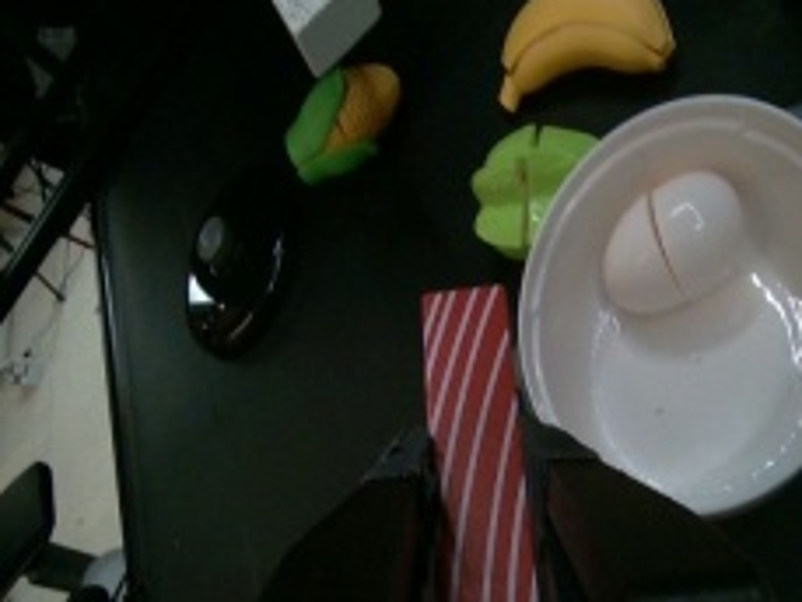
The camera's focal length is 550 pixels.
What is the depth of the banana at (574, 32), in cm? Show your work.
True size ≈ 8.4 cm
Opposite edges: (500, 52), (663, 9)
Size in the image = sqrt((663 - 500)^2 + (52 - 9)^2) = 169 px
Distance from the camera = focal length * true size / size in the image = 550 * 8.4 / 169 = 27.3 cm
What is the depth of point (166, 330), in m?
0.458
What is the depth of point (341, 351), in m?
0.340
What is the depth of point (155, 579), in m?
0.386
